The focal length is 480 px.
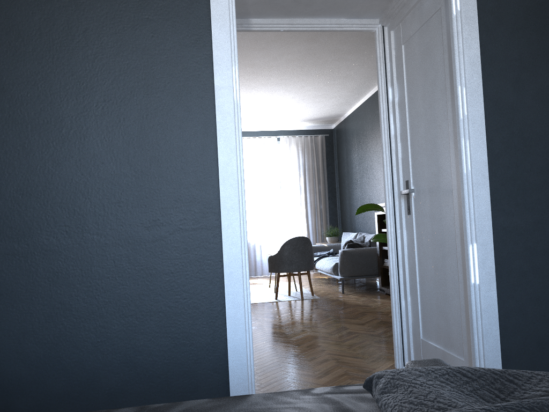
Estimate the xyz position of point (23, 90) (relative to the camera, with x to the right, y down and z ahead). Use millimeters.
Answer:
(-995, -488, 1884)

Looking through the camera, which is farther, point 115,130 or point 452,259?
point 452,259

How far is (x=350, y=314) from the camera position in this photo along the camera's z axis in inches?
194

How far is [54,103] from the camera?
1.90m

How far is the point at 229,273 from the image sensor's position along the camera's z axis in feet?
6.32

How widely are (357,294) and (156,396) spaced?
15.4ft

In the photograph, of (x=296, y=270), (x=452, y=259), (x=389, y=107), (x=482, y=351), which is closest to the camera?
(x=482, y=351)

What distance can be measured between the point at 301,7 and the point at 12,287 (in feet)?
7.08

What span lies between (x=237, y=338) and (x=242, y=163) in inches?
28.1

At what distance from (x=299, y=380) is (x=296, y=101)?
5.74 m

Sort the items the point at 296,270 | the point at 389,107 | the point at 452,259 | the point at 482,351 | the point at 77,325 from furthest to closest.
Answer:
the point at 296,270 → the point at 389,107 → the point at 452,259 → the point at 482,351 → the point at 77,325

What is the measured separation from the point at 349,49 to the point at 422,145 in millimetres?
3354

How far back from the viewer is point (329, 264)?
274 inches

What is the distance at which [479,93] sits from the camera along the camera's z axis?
6.87ft

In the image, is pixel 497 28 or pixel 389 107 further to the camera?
pixel 389 107

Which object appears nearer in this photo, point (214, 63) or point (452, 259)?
point (214, 63)

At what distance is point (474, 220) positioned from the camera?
6.82 feet

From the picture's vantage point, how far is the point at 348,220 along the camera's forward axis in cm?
917

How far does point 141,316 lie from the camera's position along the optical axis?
190 centimetres

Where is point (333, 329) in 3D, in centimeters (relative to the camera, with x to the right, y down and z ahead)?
(53, 103, 425)

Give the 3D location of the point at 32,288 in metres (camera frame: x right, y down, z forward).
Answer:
(-0.94, 0.29, 1.86)

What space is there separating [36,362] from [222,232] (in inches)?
34.6

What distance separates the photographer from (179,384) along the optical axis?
1913 millimetres
